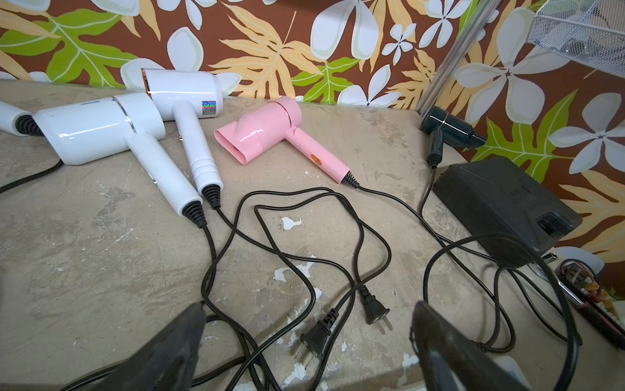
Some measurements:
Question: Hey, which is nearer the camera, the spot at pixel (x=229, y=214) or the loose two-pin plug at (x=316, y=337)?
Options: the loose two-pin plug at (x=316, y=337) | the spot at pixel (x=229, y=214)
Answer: the loose two-pin plug at (x=316, y=337)

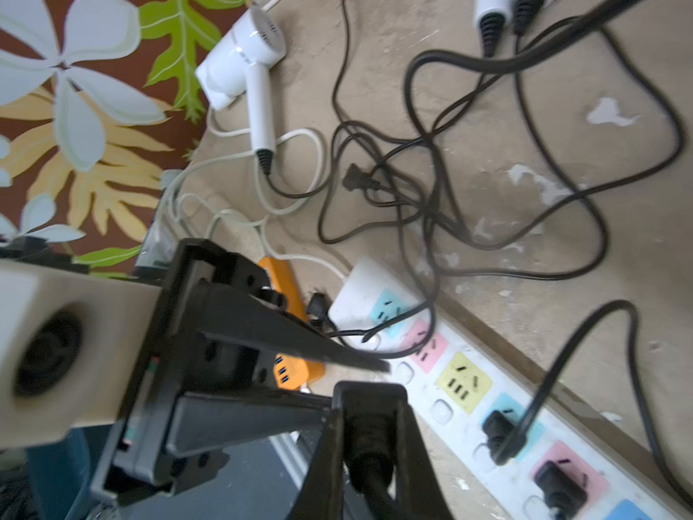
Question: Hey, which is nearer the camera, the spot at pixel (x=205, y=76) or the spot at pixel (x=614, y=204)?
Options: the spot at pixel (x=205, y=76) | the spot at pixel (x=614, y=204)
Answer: the spot at pixel (x=614, y=204)

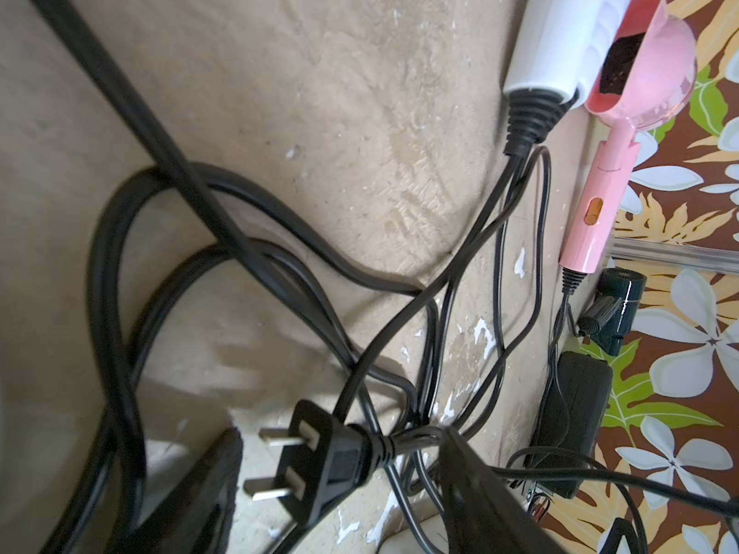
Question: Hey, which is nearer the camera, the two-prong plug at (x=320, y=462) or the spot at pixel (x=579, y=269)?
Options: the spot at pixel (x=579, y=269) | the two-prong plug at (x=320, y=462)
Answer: the two-prong plug at (x=320, y=462)

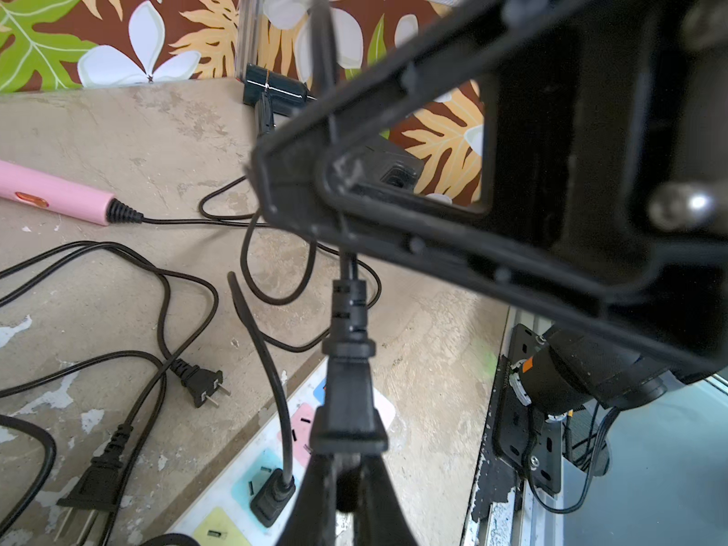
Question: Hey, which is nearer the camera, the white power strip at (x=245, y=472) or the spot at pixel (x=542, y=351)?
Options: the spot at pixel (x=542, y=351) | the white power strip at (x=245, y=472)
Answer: the white power strip at (x=245, y=472)

